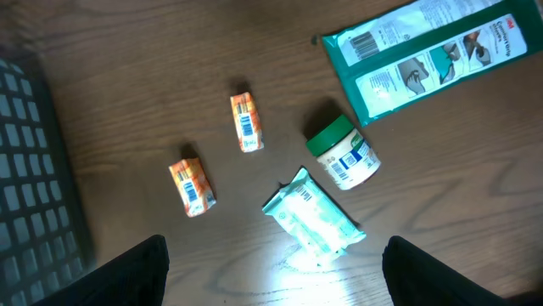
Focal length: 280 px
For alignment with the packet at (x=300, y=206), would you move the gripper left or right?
right
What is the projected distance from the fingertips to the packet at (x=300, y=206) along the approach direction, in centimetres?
25 centimetres
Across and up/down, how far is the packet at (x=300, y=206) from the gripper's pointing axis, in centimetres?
4 centimetres right, then 17 centimetres down
